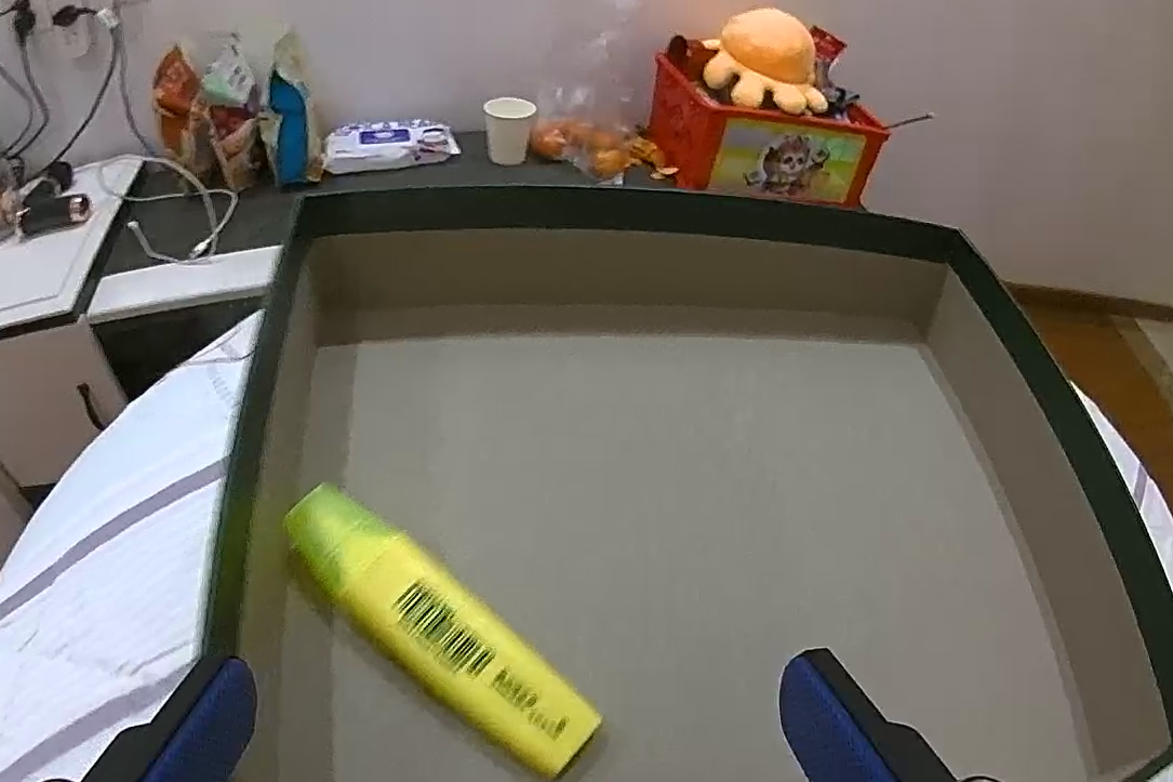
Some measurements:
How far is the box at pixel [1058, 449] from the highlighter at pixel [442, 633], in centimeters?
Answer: About 23 cm.
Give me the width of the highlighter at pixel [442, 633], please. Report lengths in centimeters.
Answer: About 3 cm.
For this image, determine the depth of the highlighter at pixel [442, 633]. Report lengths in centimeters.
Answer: About 17 cm.
